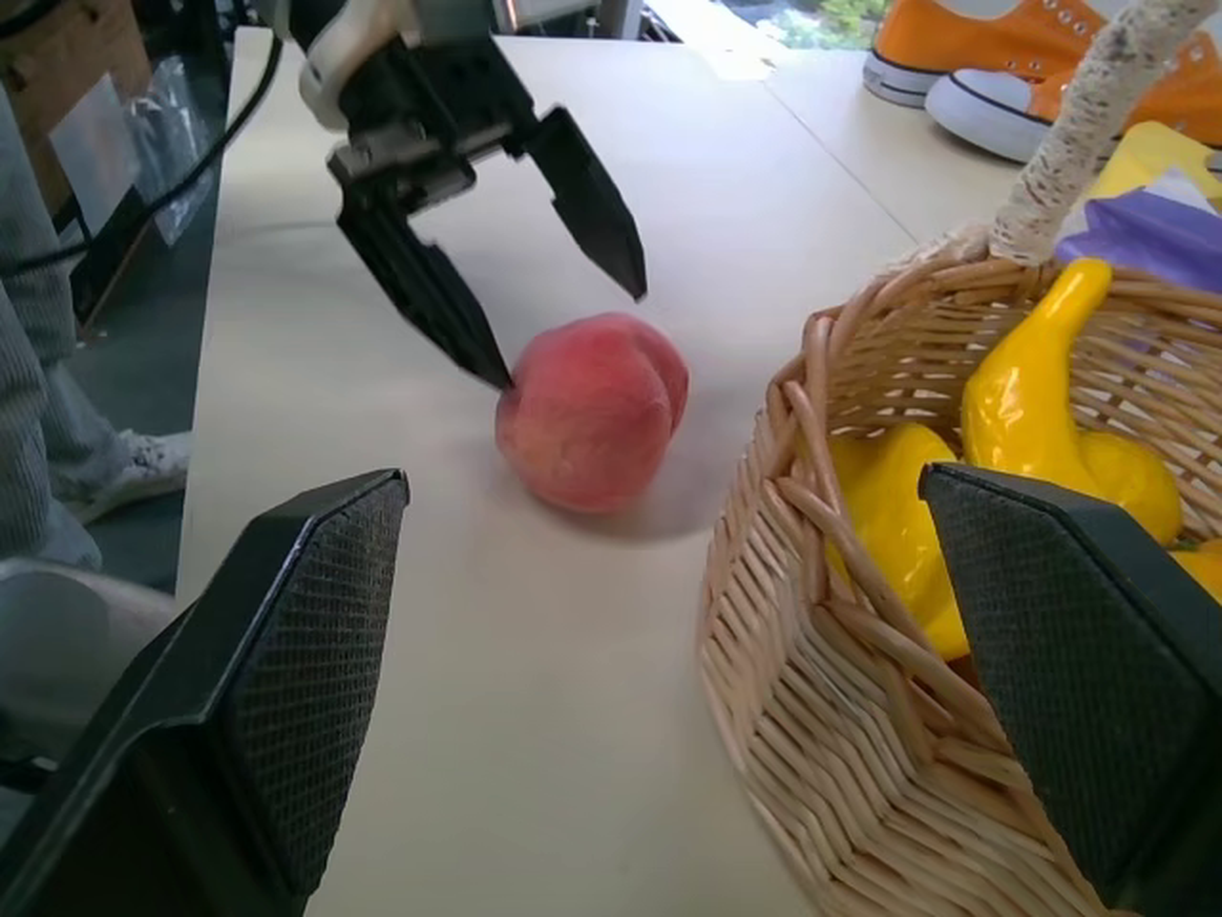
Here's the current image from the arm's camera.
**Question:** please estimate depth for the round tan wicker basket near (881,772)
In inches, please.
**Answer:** about 5.9 inches

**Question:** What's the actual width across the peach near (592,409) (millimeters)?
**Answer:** about 56 millimeters

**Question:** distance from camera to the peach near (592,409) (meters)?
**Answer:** about 0.241 meters

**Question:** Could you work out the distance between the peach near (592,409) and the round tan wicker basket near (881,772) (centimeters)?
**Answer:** about 13.3 centimeters

